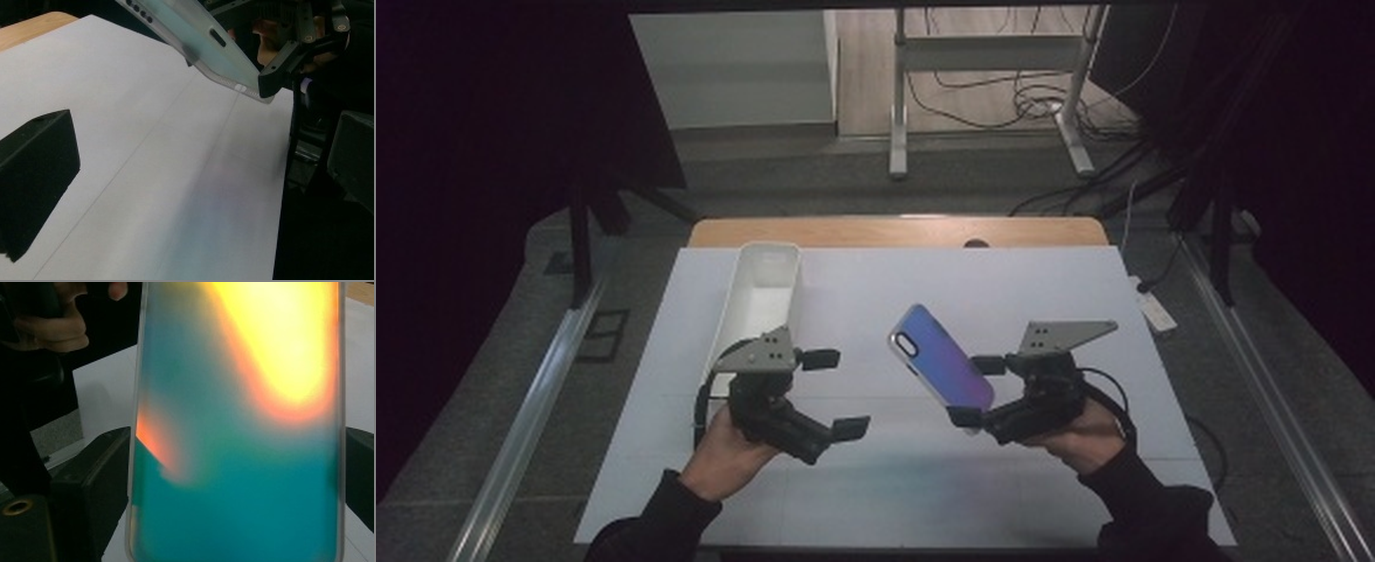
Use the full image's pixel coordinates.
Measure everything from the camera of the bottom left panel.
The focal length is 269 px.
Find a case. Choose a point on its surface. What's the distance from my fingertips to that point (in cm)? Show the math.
Where the fingertips would meet: pixel (230, 445), depth ≈ 11.2 cm
Case: pixel (238, 435), depth ≈ 8.0 cm
Ahead = object depth - fingertip depth = 8.0 - 11.2 = -3.2 cm
Right of the fingertips ≈ 0.0 cm
Down from the fingertips ≈ -0.5 cm
Total distance = √(ahead² + right² + down²) = √((-3.2)² + 0.0² + (-0.5)²) = 3.2 cm
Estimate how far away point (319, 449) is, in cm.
8.1
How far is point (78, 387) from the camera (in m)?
0.470
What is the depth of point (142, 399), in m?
0.082
